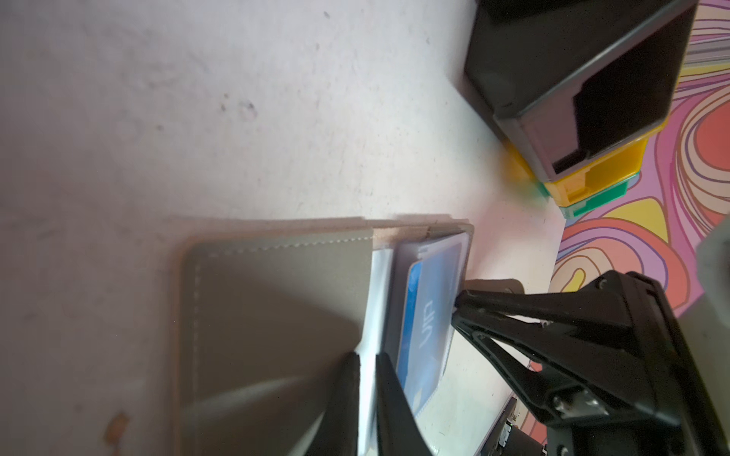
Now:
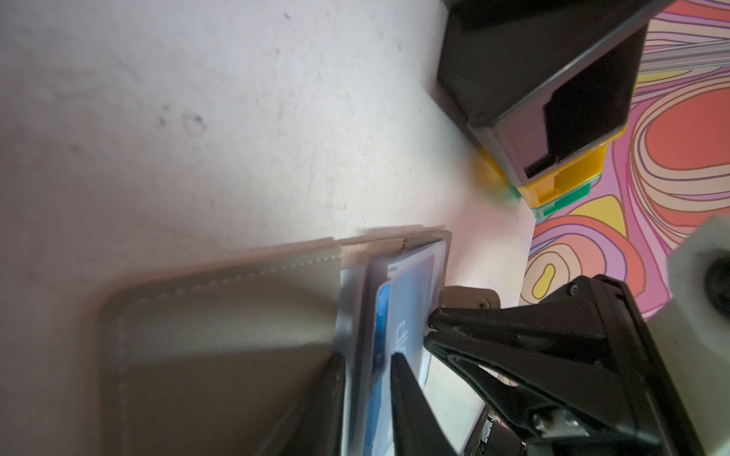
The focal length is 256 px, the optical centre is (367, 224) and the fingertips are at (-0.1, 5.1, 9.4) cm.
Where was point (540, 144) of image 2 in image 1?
[570, 139]
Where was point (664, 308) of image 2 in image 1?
[695, 303]
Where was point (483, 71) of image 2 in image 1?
[510, 63]
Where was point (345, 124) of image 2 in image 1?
[374, 114]
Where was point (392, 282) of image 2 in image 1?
[423, 263]
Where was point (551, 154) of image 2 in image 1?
[581, 149]
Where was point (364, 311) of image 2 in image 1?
[392, 290]
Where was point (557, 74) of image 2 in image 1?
[588, 64]
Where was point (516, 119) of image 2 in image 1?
[543, 110]
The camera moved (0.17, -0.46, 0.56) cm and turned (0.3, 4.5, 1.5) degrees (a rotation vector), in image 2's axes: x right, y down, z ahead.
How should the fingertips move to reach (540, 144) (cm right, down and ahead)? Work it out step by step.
In image 1: (570, 139)
Lens distortion: small
Corrected for the turn = (570, 139) rotated by (-0.3, -4.5, -1.5) degrees = (537, 140)
Shift in y = 140 − 144 = -4 px, too small to triangulate
Depth by eye ≈ 14.1 cm
Right of the camera ≈ 9.6 cm
Down from the camera ≈ -4.1 cm
Offset = (right, down, depth) − fingertips = (9.6, -4.1, 14.1) − (-0.1, 5.1, 9.4) = (9.7, -9.2, 4.7) cm
Between the fingers? no
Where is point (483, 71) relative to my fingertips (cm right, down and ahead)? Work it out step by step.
In image 1: (510, 63)
Lens distortion: small
Corrected for the turn = (510, 63) rotated by (-0.3, -4.5, -1.5) degrees = (480, 68)
Shift in x = 480 − 483 = -3 px, too small to triangulate
Depth by eye ≈ 10.2 cm
Right of the camera ≈ 4.6 cm
Down from the camera ≈ -5.7 cm
Offset = (right, down, depth) − fingertips = (4.6, -5.7, 10.2) − (-0.1, 5.1, 9.4) = (4.7, -10.8, 0.8) cm
Between the fingers? no
